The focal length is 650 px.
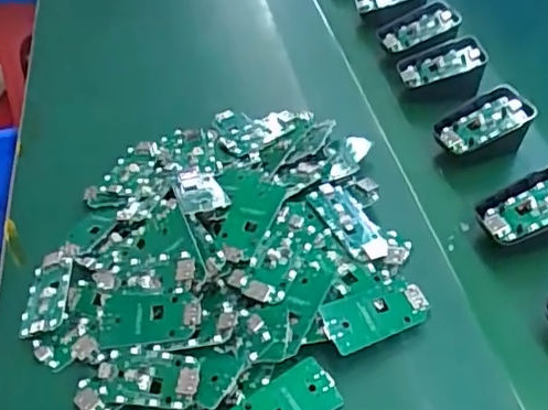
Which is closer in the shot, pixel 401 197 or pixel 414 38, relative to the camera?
pixel 401 197

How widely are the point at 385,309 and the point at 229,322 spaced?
0.301ft

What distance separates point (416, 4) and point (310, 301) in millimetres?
393

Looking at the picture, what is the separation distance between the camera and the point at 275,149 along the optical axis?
493mm

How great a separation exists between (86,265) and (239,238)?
0.108m

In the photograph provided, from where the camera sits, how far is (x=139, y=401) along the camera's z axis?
0.351 m

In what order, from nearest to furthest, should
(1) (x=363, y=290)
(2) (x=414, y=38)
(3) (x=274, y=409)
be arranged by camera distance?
(3) (x=274, y=409), (1) (x=363, y=290), (2) (x=414, y=38)

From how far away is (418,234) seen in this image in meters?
0.434

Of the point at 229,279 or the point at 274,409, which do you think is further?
the point at 229,279

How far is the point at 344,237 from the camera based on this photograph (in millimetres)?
413

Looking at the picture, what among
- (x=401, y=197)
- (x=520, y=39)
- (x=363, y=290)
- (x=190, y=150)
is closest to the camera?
(x=363, y=290)

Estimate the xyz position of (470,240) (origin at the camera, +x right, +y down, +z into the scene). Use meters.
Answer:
(0.135, 0.025, 0.449)

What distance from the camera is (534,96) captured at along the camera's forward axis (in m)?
0.718

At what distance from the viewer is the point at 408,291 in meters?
0.388

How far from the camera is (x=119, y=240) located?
0.439m

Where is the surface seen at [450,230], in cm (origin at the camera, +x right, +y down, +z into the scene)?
(12.2, 1.8, 45.1)

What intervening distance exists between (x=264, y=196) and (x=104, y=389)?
0.500 feet

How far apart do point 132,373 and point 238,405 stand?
0.063 meters

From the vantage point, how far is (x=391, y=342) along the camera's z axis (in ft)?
1.227

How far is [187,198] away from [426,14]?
323 millimetres

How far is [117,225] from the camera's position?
44.6cm

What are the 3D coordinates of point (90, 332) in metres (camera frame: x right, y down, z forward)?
(-0.111, 0.077, 0.390)

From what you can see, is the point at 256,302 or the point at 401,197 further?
the point at 401,197
